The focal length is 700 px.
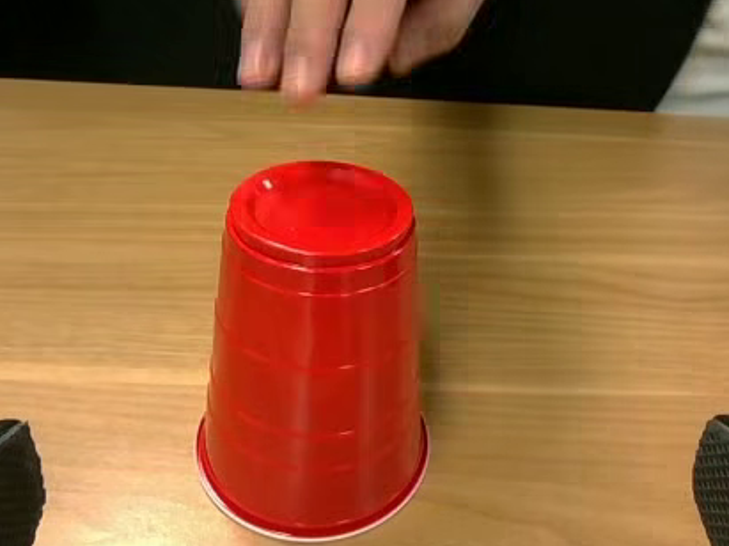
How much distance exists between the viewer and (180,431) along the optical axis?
0.960 feet

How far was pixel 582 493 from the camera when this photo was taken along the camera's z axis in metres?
0.280

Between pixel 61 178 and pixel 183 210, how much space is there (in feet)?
0.311

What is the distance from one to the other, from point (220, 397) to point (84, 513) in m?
0.071

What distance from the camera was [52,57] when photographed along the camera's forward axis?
679 mm

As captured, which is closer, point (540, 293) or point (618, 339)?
point (618, 339)

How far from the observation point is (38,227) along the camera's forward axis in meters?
0.408

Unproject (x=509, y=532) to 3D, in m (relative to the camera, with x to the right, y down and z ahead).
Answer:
(0.054, 0.096, 0.264)

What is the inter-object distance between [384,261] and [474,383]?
13.8cm

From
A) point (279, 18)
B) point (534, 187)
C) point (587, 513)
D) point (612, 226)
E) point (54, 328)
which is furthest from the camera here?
point (534, 187)

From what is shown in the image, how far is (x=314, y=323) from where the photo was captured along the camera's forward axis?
20.9 centimetres

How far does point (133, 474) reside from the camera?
274 millimetres

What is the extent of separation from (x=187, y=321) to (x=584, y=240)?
9.71 inches

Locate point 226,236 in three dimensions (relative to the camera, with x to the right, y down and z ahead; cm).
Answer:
(-4.4, -1.2, 21.9)

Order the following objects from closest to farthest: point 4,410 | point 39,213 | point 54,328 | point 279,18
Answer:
1. point 279,18
2. point 4,410
3. point 54,328
4. point 39,213

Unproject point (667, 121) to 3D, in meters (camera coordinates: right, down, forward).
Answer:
(0.268, -0.134, 0.605)

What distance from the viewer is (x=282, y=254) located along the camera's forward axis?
20.4 cm

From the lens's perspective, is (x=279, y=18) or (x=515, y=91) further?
(x=515, y=91)

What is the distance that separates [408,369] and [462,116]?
1.299ft

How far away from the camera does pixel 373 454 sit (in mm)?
233

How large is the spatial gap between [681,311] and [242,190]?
26.8 cm

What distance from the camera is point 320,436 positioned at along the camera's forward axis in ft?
0.747
